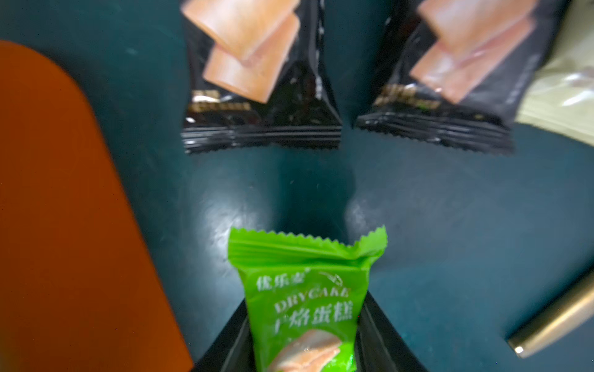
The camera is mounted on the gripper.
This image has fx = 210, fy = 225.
Straight-line distance, point [140, 240] to the green packet at [301, 264]: 71 mm.
Point [392, 272] lies at roughly 105 mm from the camera.
The z-distance from the camera to the green packet at [301, 264] is 67 mm.
The distance between the lens and point [218, 238] is 95 mm.
The vector from point [226, 346] to point [472, 316] has a length of 135 mm.
Measured from the camera, point [335, 36] is 72 mm away.
The depth of point [427, 270] is 106 mm.
Going straight from point [427, 270] to point [218, 238] covers 104 mm.
